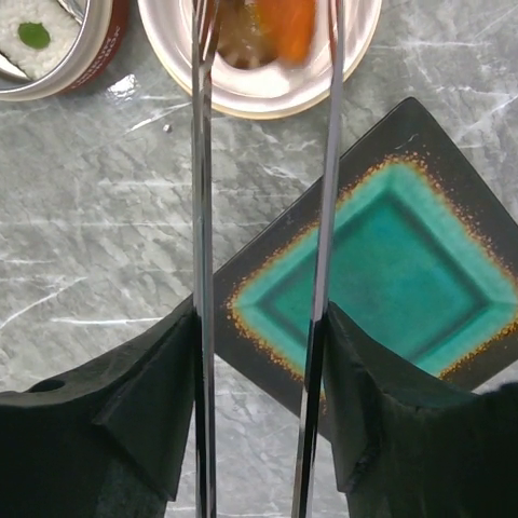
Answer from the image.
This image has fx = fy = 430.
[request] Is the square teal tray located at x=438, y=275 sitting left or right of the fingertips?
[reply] right
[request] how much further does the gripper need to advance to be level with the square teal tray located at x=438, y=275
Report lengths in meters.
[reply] 0.099 meters
